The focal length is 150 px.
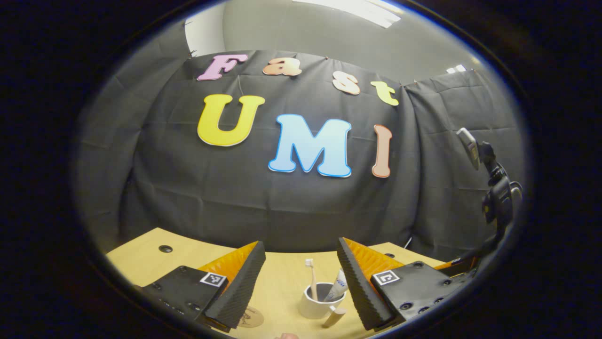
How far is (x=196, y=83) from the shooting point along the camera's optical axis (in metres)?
0.671

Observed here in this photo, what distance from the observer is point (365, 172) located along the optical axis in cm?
85.8

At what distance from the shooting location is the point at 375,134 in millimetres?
904

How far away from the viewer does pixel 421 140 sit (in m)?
0.919

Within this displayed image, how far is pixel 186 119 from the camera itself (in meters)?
0.649

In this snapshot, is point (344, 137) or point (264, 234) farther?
point (344, 137)

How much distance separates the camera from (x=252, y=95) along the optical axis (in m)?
0.755

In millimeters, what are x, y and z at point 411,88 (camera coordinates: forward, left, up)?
(965, -1122, 982)

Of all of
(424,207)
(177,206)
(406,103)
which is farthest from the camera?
(406,103)

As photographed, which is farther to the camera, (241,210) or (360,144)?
(360,144)

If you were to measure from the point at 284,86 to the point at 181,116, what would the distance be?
0.689m

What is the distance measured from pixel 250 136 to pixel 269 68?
62.7 centimetres

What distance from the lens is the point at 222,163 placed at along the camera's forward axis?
0.685 m

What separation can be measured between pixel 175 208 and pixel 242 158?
50.4cm

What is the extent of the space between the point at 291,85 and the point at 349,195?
854 millimetres

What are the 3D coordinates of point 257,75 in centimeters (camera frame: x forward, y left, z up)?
(77.8, 28.8, 75.1)

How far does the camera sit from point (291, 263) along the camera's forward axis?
47.9 centimetres

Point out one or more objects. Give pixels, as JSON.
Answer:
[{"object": "cup", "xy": [316, 301]}, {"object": "coaster", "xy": [249, 318]}]
